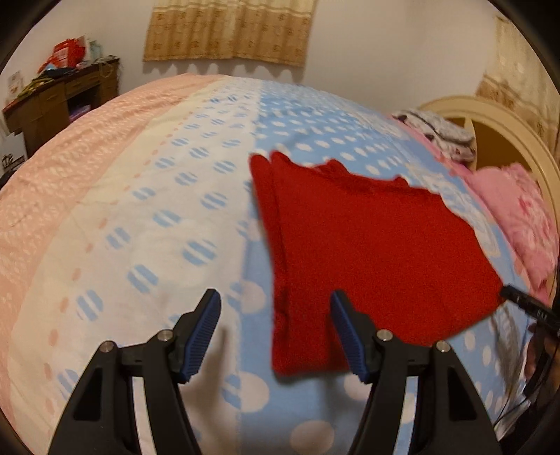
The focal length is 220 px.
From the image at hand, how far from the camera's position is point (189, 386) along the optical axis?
10.6 cm

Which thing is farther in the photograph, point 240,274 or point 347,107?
point 347,107

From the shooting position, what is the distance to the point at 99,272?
138 millimetres

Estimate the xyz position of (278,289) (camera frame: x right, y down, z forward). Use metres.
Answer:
(0.003, 0.035, 0.144)

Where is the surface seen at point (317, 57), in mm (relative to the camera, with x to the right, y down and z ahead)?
(407, -1669, 1404)

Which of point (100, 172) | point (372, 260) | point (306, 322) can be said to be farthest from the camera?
point (100, 172)

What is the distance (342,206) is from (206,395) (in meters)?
0.22

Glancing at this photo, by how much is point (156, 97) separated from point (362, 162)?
0.57 m

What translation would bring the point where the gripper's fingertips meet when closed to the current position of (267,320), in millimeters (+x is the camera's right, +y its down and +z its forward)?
(-5, 26, 20)

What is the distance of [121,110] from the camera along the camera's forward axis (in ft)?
1.18

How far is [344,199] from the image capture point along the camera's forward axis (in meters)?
0.25

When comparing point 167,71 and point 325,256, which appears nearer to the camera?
point 325,256

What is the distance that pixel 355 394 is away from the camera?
0.12 m

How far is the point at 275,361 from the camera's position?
128 millimetres

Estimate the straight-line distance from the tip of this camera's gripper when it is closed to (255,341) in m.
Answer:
0.04

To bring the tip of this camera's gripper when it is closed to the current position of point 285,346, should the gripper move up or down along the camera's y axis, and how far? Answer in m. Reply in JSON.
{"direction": "down", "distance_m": 0.037}

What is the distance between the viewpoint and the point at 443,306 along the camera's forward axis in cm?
16.2

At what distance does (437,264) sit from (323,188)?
172mm

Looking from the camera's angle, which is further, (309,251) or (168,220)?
(168,220)

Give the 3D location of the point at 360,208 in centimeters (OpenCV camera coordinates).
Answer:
(10.5, -3.6, 24.1)

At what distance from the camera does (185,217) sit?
20.1cm

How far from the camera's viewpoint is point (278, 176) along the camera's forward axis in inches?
8.08

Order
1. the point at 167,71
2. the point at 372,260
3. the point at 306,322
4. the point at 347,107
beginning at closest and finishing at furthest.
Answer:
the point at 306,322 < the point at 372,260 < the point at 347,107 < the point at 167,71

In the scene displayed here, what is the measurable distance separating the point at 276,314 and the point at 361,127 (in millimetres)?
646

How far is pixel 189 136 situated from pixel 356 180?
0.28 m

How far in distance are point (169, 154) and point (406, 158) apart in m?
0.58

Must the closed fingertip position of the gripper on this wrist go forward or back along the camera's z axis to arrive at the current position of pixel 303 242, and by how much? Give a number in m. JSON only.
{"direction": "forward", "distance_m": 0.034}
